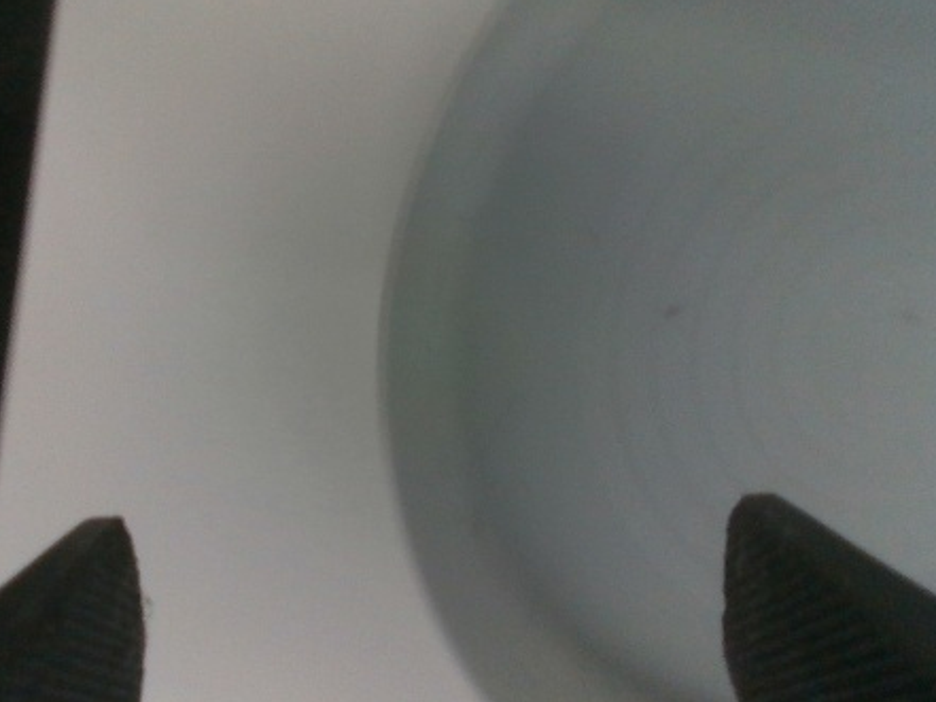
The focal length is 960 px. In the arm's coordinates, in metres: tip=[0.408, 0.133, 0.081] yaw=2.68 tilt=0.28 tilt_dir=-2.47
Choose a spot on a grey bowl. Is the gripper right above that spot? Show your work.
Grey bowl: pixel (748, 276)
Going straight down, the gripper lands at: (392, 473)
Offset right in the image ≈ 0.066 m
Offset up in the image ≈ 0.034 m
Image right, in the arm's axes = (cos(yaw), sin(yaw)) = (cos(2.68), sin(2.68)) = (-0.895, 0.445)
Image up, in the arm's axes = (-sin(yaw), cos(yaw)) = (-0.445, -0.895)
Move = offset right · image right + offset up · image up = 0.066 · (-0.895, 0.445) + 0.034 · (-0.445, -0.895) = (-0.074, -0.001) m
Goal = tip + move = (0.408, 0.133) + (-0.074, -0.001) = (0.334, 0.132) m
Distance to move = √((-0.074)² + (-0.001)²) = 0.074 m
Lined up (within 0.02 m)? 0.074 ≥ 0.02, so no
